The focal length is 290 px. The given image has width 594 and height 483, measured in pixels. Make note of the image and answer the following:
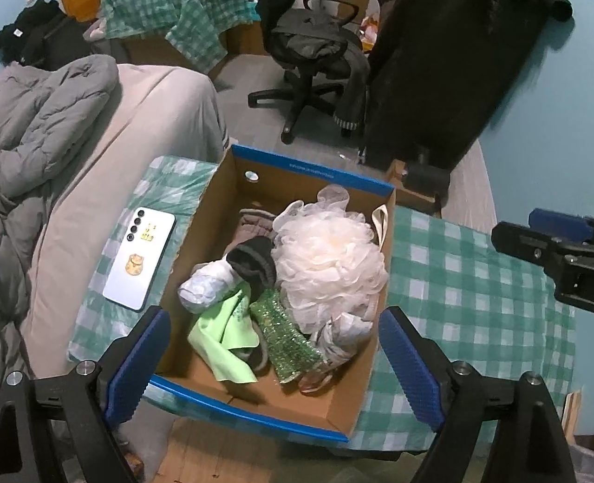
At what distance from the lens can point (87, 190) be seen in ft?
2.233

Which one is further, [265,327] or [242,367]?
[265,327]

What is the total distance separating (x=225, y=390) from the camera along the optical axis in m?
0.324

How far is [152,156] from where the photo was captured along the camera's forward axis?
0.782 m

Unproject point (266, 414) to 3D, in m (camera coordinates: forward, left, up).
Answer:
(0.268, 0.029, -0.188)

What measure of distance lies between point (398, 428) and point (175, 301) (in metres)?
0.348

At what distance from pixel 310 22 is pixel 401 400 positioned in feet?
4.587

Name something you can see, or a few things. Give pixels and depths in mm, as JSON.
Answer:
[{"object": "green checked cloth", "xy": [474, 302], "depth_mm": 413}, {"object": "dark covered rack", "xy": [451, 56], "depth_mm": 697}, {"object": "light green cloth", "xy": [219, 340], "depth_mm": 289}, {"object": "white phone", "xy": [138, 258], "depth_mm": 377}, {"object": "white bath pouf", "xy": [328, 261], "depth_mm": 295}, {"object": "black sock", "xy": [251, 263], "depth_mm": 292}]

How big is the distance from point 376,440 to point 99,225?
80.5 cm

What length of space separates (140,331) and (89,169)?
89.6cm

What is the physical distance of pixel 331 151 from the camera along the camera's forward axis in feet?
4.570

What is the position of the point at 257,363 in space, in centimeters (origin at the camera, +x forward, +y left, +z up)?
(32.5, 4.6, -15.0)

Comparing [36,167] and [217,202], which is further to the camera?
[36,167]

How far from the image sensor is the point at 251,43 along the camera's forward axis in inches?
63.80

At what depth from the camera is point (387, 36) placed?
2.708 feet

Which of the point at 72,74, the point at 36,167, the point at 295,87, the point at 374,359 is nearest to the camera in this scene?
the point at 374,359

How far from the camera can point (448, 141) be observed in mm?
1068

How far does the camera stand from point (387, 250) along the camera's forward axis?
0.323m
